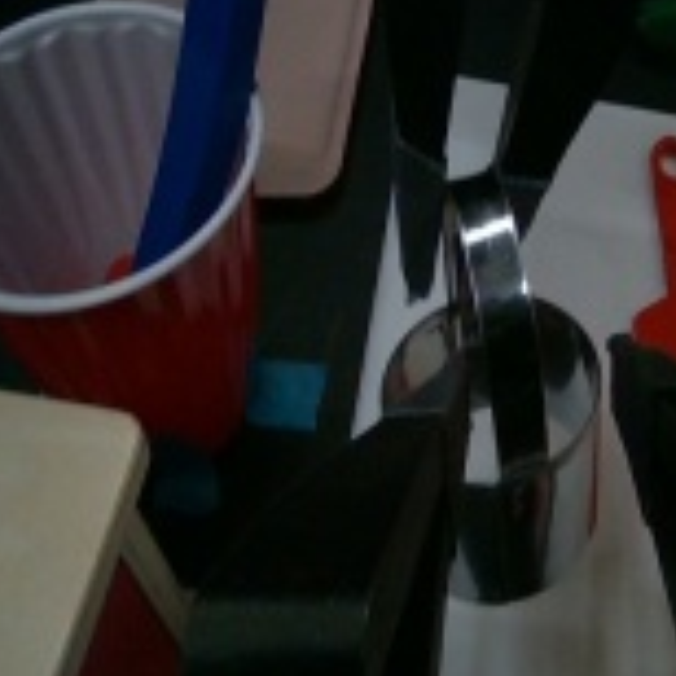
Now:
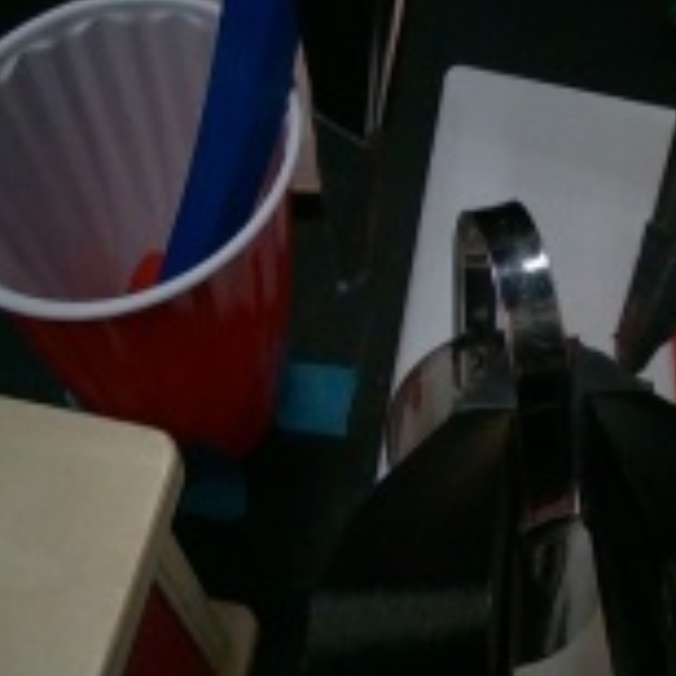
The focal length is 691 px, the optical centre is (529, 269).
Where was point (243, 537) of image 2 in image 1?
[215, 529]
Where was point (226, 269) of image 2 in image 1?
[191, 264]
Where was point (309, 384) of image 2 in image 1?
[279, 380]
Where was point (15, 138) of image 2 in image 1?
out of view
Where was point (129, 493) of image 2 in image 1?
[95, 472]
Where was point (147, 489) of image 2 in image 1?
[112, 467]
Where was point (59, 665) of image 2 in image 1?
[28, 631]
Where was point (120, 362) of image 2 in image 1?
[88, 354]
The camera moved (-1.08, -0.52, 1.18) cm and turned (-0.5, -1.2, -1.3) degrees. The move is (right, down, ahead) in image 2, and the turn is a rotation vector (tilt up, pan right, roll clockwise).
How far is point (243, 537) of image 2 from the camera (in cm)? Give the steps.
Same point in image 1: (215, 529)
Lens distortion: small, but non-square pixels can throw off triangulation
Estimated depth ≈ 27.5 cm
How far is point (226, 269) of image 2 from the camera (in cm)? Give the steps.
Same point in image 1: (191, 264)
Lens distortion: small
With the camera's turn undone = (191, 264) rotated by (0.5, 1.2, 1.3) degrees = (209, 251)
Parallax in y = 251 - 269 = -18 px
Pixels from centre = 251 - 269 = -18 px
Depth = (focal length × move down - pixels from centre × move ahead) / parallax = (691 × (-0.52) - (-18) × 1.18) / (-18) = (-359.32 - (-21.24)) / (-18) = -338.08 / (-18) = 18.8 cm
